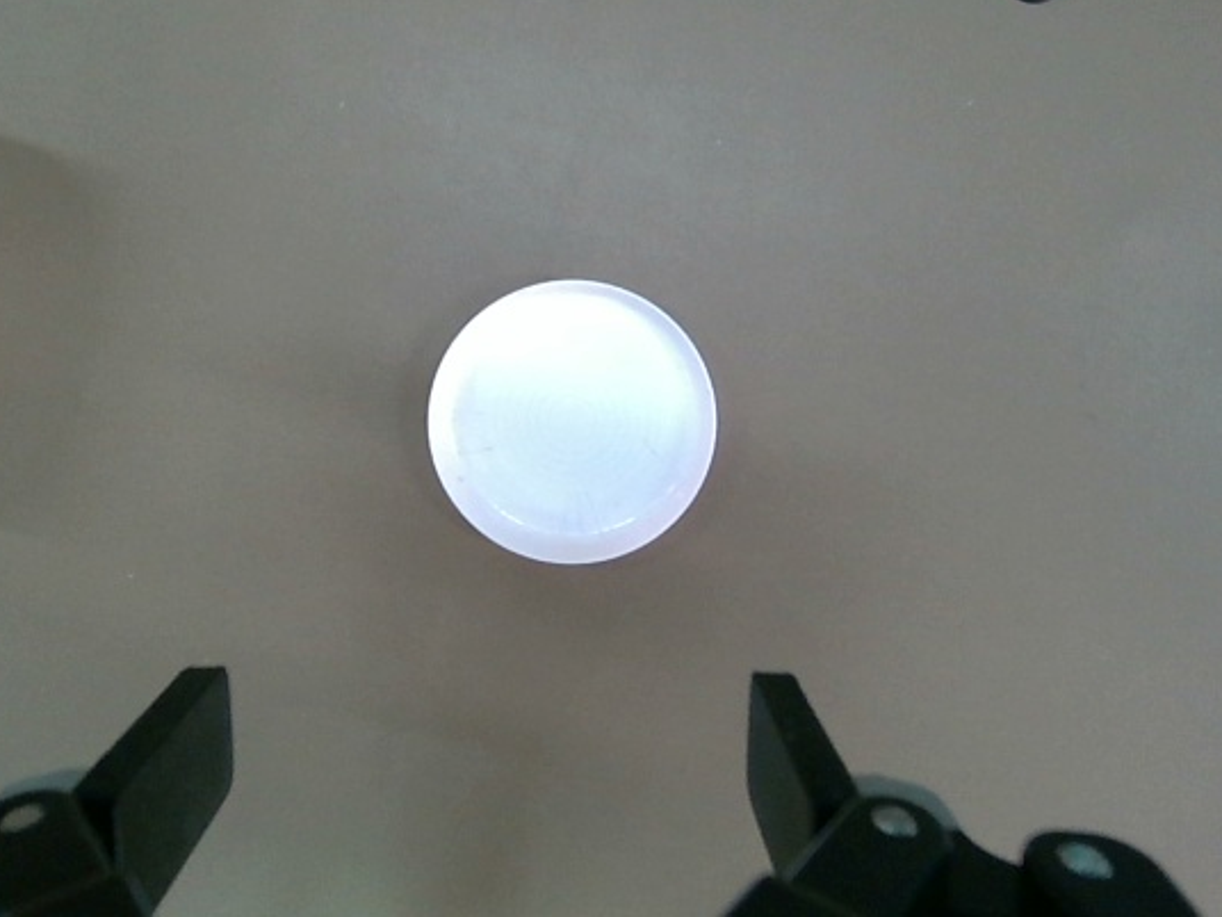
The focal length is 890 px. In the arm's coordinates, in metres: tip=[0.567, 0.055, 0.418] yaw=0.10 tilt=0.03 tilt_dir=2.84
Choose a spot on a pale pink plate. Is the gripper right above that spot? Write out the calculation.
Pale pink plate: pixel (573, 423)
Where the gripper would land: (550, 398)
Error right in the image ≈ 0.014 m
Error up in the image ≈ -0.017 m
Image right, in the arm's axes = (cos(yaw), sin(yaw)) = (cos(0.10), sin(0.10)) = (0.995, 0.100)
Image up, in the arm's axes = (-sin(yaw), cos(yaw)) = (-0.100, 0.995)
Move = error right × image right + error up × image up = 0.014 × (0.995, 0.100) + (-0.017) × (-0.100, 0.995) = (0.016, -0.016) m
Goal = tip + move = (0.567, 0.055) + (0.016, -0.016) = (0.583, 0.039) m
Length of the move = √(0.016² + (-0.016)²) = 0.023 m
Lined up (within 0.02 m)? 0.023 ≥ 0.02, so no
